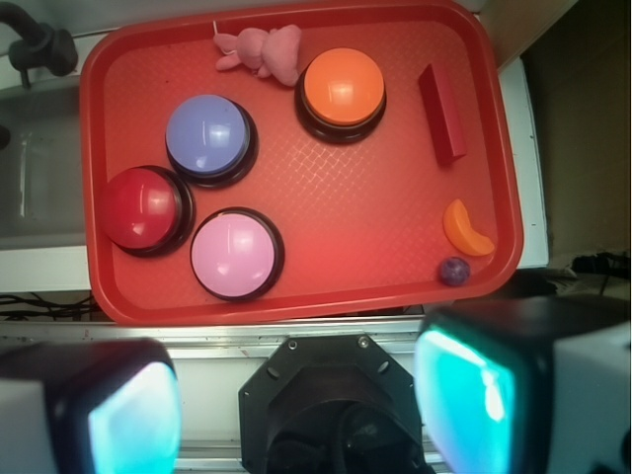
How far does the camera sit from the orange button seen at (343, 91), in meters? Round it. 0.28 meters.
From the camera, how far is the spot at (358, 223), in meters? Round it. 0.31 meters.
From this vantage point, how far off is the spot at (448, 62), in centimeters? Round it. 32 centimeters.
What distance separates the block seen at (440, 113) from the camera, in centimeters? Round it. 29 centimeters.
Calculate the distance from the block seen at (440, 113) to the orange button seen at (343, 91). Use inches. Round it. 4 inches.
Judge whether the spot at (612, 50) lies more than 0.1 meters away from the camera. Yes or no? Yes.
